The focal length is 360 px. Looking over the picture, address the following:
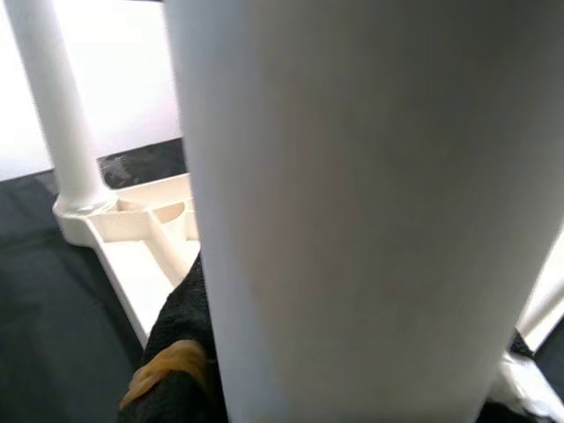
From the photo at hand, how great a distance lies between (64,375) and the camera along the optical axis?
8.40 inches

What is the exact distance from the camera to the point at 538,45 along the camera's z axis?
0.034 metres

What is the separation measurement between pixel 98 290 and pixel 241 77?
0.280 metres

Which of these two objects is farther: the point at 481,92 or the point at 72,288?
the point at 72,288

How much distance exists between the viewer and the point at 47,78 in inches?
10.40

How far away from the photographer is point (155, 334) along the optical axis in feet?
0.205

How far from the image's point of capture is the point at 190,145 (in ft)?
0.164

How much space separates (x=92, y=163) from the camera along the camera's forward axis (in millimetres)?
310

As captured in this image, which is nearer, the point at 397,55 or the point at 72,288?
the point at 397,55

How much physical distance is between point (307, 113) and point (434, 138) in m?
0.014

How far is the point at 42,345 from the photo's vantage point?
229 mm

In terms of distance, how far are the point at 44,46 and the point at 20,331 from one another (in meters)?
0.198

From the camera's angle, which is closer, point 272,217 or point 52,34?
point 272,217

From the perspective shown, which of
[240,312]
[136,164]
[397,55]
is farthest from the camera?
[136,164]

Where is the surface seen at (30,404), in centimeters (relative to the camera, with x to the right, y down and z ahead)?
(-13.9, 10.8, 19.9)

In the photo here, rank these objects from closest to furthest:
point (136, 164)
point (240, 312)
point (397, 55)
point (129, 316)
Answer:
1. point (397, 55)
2. point (240, 312)
3. point (129, 316)
4. point (136, 164)

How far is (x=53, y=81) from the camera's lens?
266mm

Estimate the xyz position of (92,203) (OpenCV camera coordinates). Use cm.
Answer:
(-16.4, -0.6, 31.0)

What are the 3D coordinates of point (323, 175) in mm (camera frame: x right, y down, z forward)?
(5, -4, 41)

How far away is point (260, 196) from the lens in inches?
1.79

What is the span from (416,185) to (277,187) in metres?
0.016

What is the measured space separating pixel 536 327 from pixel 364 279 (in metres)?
0.285
